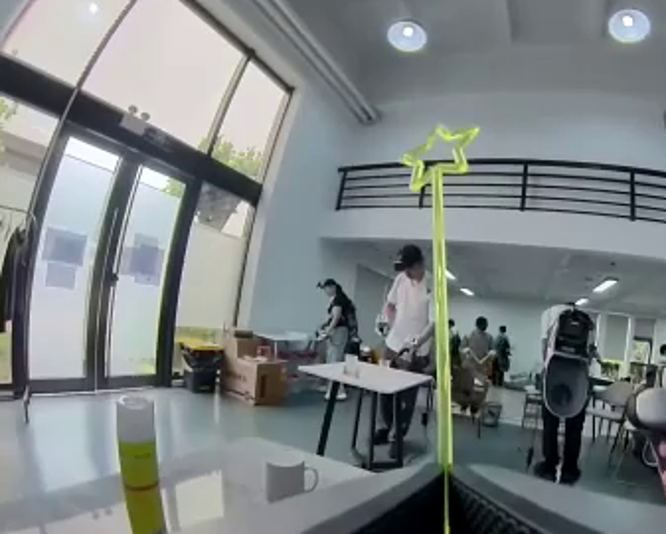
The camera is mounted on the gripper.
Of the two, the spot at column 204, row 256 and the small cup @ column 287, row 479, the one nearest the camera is the small cup @ column 287, row 479.
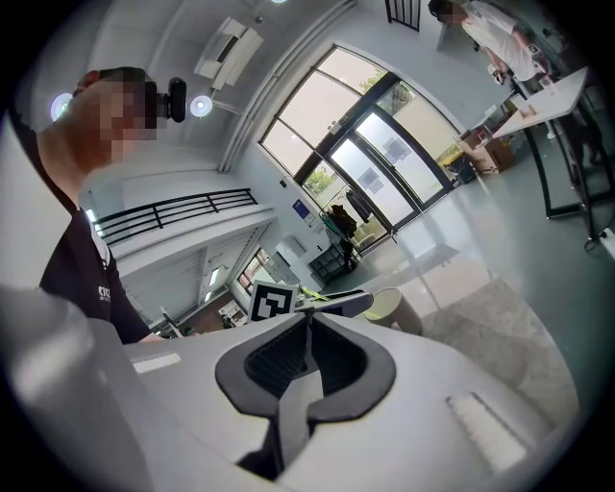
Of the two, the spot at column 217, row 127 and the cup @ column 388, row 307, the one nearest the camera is the cup @ column 388, row 307.
